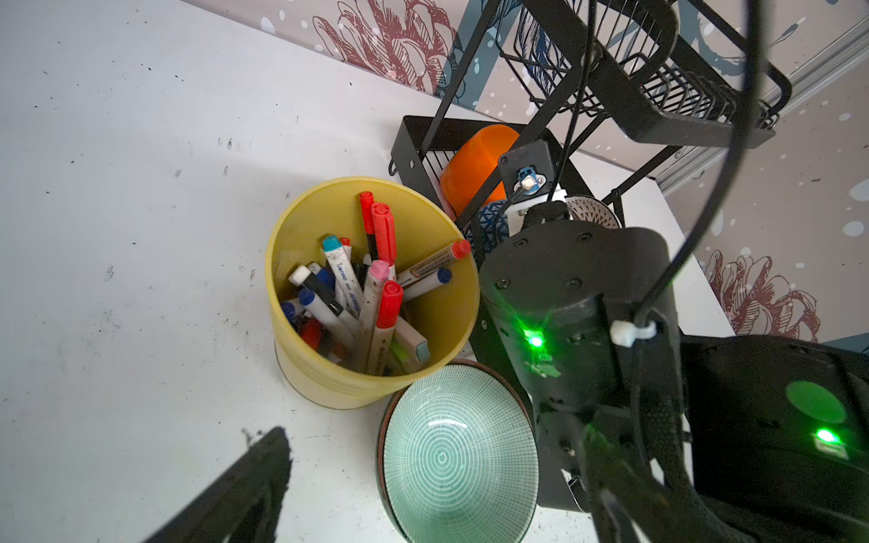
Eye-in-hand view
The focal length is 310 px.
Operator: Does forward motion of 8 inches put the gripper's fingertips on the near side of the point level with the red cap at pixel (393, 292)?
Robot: nope
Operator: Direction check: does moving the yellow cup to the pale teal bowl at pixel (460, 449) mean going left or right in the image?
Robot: right
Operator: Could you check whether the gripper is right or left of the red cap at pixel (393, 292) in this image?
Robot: right
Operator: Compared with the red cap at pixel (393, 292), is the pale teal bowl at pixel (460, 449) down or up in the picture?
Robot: down
